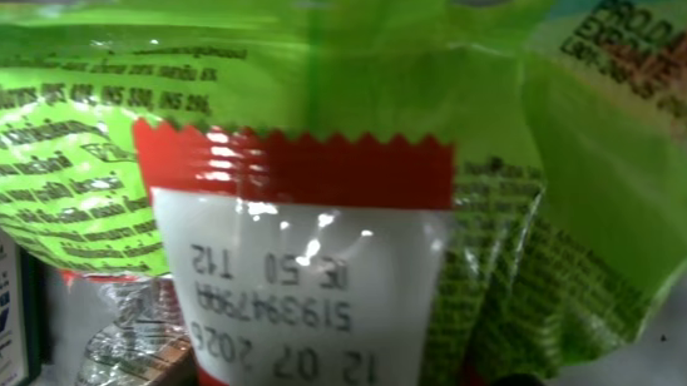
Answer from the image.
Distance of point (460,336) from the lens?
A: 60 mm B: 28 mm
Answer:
A
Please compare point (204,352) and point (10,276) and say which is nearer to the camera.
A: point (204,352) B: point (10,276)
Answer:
A
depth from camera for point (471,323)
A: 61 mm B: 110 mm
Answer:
A
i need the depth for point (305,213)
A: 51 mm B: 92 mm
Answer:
A
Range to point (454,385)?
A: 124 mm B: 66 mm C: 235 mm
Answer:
B
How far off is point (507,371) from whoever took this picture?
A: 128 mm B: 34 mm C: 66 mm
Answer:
C
